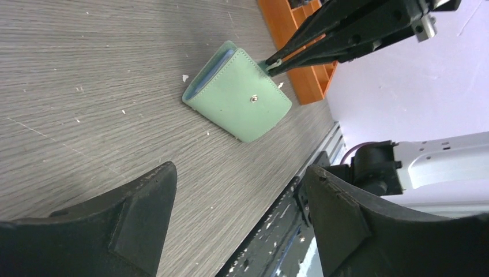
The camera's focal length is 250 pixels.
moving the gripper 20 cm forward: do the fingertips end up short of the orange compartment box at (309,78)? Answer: Yes.
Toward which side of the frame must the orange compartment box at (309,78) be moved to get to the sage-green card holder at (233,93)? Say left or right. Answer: Left.
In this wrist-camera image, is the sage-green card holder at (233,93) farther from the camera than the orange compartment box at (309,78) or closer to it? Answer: Closer.
